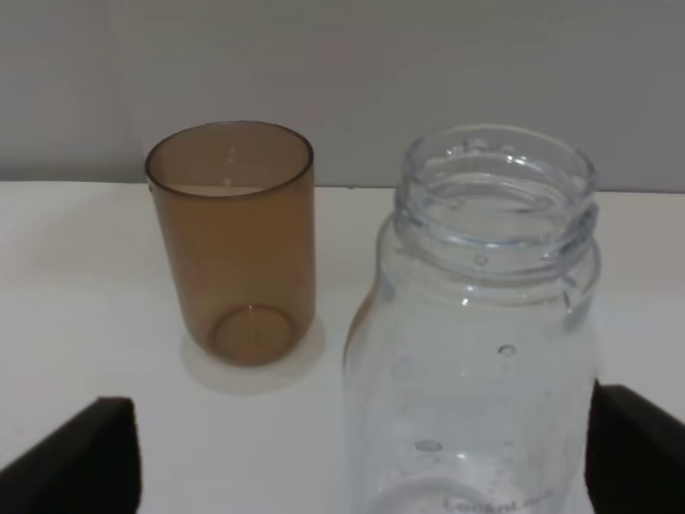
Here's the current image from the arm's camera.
Seen from the camera, which is farther off, point 142,386 or point 413,19? -> Point 413,19.
Is the camera closer to point 117,78 than to point 19,365? (yes/no) -> No.
depth from camera for point 667,139 -> Approximately 0.407 metres.
Which sits in front relative to the camera, point 6,411 or point 329,145? -> Point 6,411.
Estimate how far point 413,19 lies from point 117,78 in the physical scene. -> Approximately 0.190 metres.
need distance point 142,386 to point 329,145 -> Approximately 0.207 metres.
